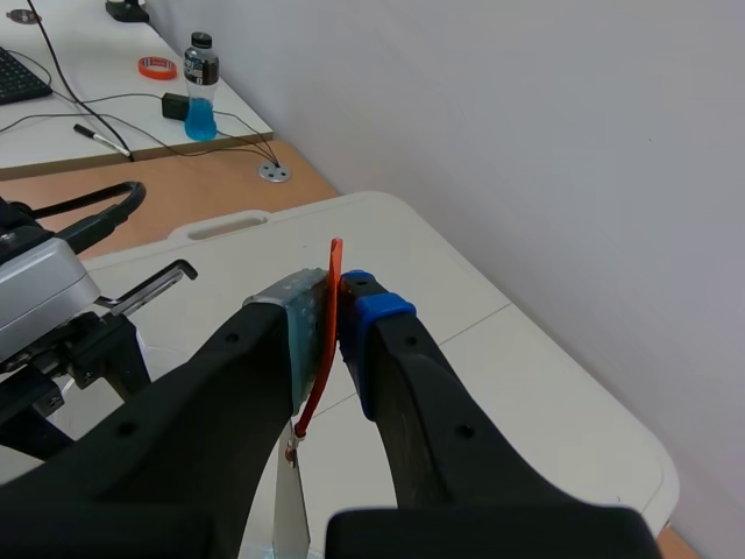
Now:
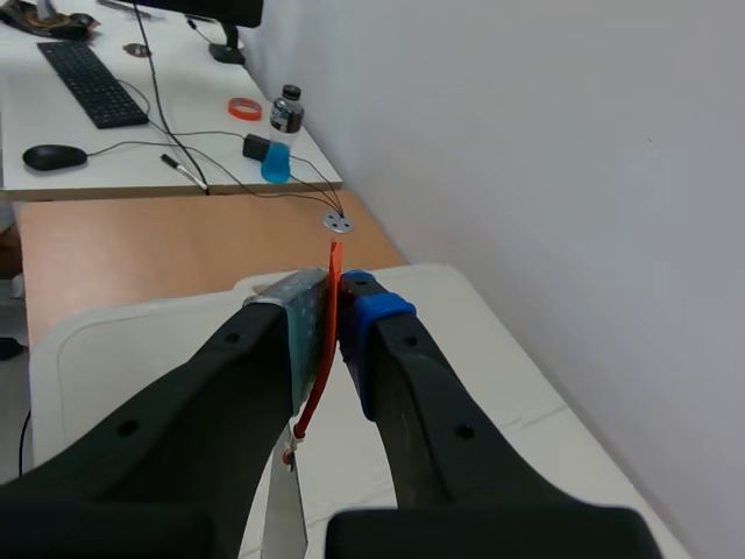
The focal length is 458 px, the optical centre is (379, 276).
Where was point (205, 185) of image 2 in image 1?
[127, 152]
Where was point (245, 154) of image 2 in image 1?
[165, 115]
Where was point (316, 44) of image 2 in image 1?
out of view
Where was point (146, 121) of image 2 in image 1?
[49, 92]
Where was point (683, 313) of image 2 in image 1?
[606, 200]
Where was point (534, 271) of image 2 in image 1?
[469, 186]
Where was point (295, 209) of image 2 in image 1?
[227, 164]
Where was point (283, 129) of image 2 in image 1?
[199, 82]
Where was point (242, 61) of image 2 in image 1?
[146, 18]
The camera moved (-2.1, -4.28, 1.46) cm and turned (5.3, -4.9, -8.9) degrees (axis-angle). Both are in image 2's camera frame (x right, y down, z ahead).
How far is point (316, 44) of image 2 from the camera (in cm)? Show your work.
In image 1: out of view, so can't triangulate
Depth by eye ≈ 116.3 cm
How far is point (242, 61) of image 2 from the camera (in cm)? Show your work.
In image 1: (146, 18)
Lens distortion: small
With the camera's turn undone = (146, 18) rotated by (-5.3, 4.9, 8.9) degrees = (238, 52)
Parallax in y = 52 - 61 = -9 px, too small to triangulate
Depth by eye ≈ 143.7 cm
